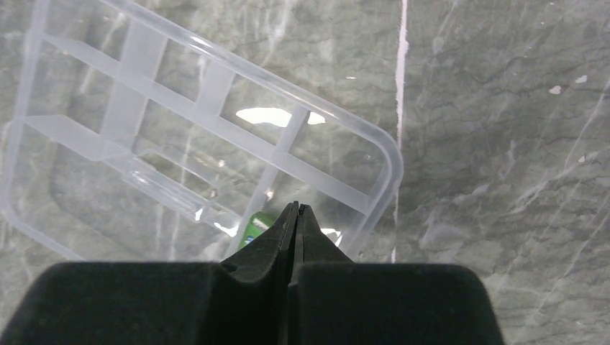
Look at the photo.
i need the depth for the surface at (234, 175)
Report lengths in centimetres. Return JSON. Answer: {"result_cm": 18.4}
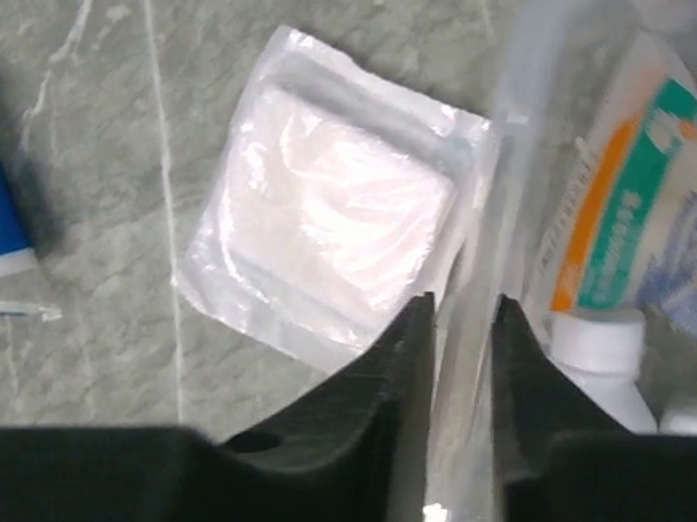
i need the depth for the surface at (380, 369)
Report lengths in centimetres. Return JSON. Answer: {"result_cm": 10.2}
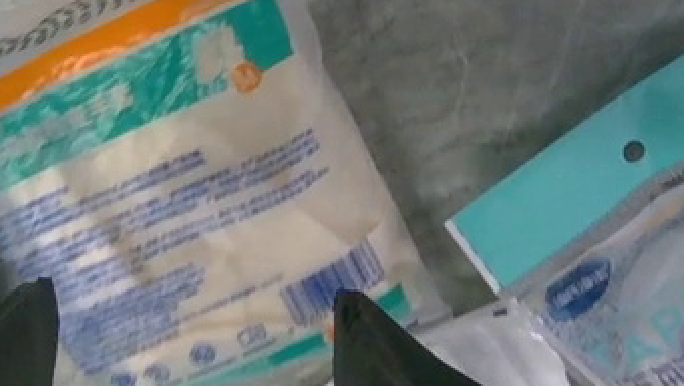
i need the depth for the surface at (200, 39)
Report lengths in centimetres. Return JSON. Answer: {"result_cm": 16.1}
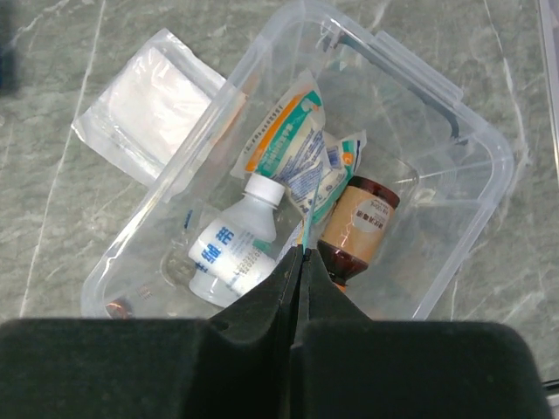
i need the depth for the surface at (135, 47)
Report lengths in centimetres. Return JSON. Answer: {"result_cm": 32.3}
